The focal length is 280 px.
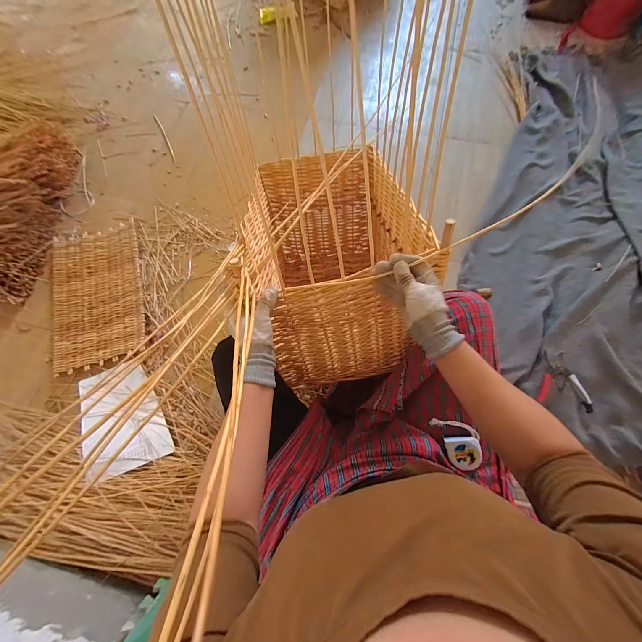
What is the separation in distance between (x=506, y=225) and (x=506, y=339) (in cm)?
46.3

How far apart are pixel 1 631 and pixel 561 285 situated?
1.625 metres

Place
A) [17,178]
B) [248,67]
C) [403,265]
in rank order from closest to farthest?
[403,265], [17,178], [248,67]

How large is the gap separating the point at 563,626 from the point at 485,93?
1.729 m

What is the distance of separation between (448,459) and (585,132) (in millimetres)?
1447

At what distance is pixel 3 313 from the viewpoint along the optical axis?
3.402 ft

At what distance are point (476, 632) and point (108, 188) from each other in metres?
1.615

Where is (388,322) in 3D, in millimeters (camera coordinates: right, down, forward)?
(137, 4, 567)

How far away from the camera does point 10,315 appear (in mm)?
1056

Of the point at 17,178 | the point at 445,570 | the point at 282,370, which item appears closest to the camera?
the point at 445,570

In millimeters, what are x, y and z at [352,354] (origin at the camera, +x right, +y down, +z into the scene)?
(69, 72, 606)

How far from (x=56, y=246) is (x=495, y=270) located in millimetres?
1682

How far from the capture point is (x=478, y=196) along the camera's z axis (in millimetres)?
1148

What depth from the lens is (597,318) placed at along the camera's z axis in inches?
32.92

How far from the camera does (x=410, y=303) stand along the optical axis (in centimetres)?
42.7

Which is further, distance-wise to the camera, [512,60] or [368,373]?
[512,60]

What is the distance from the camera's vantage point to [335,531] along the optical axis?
0.249m

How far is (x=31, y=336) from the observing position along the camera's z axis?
1022 millimetres

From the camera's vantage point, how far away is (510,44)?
4.221 ft

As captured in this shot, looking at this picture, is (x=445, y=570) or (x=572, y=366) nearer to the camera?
(x=445, y=570)

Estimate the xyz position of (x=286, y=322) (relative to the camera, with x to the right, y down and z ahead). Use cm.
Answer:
(-6.5, 0.2, 53.3)

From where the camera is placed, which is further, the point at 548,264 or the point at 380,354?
the point at 548,264

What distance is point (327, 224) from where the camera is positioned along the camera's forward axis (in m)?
0.965
